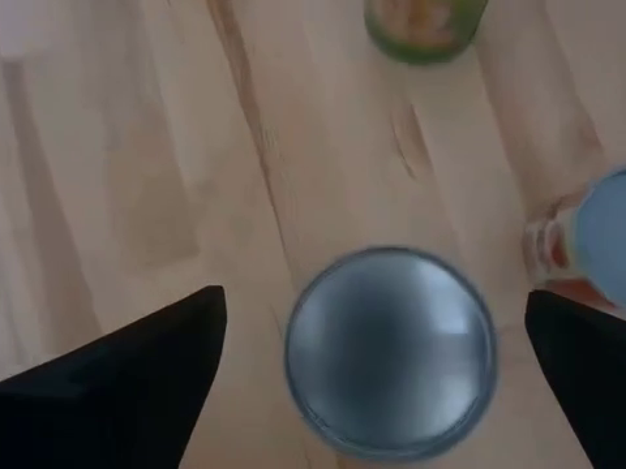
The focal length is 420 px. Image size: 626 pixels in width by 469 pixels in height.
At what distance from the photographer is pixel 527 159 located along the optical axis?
22.4cm

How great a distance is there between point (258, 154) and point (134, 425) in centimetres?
19.1

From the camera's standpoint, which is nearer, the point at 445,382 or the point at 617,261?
the point at 445,382

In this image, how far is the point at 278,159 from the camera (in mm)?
242

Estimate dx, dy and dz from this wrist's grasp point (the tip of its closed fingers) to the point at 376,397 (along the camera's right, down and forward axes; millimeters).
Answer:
(0, 30, 19)

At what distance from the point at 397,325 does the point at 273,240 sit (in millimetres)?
120

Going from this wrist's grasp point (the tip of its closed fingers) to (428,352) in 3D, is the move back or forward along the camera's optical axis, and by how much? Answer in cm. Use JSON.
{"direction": "forward", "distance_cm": 1.9}

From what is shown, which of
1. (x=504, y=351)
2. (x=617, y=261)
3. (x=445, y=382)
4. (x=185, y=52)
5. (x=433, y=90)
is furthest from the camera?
(x=185, y=52)

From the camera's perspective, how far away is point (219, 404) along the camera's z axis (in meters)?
0.229

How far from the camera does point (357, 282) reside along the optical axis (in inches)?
5.25

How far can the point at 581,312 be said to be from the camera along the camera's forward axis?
0.281 feet

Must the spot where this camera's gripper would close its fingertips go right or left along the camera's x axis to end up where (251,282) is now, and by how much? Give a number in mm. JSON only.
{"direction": "left", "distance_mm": 53}

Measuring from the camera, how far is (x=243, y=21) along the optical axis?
0.836 ft

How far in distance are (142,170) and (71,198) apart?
4.5cm

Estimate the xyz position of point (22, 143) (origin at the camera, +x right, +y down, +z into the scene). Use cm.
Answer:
(-17.1, -5.4, 26.3)

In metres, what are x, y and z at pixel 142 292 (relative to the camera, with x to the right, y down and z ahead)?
(-0.094, 0.032, 0.242)

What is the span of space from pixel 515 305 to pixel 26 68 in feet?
1.041

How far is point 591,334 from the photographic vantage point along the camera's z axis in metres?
0.079

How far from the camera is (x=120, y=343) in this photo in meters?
0.074

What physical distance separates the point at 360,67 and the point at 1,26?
0.222 metres

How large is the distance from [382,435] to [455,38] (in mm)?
197

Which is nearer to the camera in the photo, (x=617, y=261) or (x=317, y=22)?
(x=617, y=261)

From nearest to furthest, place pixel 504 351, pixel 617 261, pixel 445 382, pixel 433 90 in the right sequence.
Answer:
pixel 445 382 → pixel 617 261 → pixel 504 351 → pixel 433 90

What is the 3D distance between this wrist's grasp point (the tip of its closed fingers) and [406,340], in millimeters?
26

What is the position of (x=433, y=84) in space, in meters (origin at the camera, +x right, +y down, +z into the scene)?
(0.069, -0.086, 0.236)

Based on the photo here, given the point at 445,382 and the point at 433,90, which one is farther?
the point at 433,90

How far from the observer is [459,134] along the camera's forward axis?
0.231 meters
